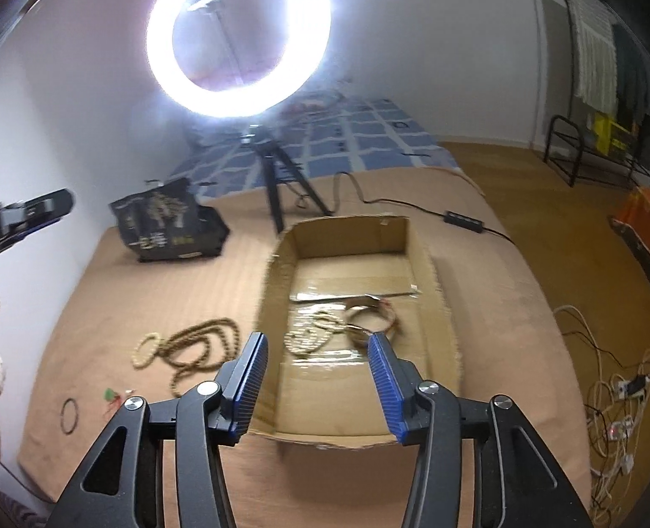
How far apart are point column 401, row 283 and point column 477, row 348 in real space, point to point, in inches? 4.9 in
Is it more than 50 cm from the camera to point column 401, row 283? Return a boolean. False
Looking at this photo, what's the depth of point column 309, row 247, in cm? 36.2 cm
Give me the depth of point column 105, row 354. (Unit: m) 0.301 m
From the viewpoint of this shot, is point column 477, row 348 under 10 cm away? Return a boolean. False
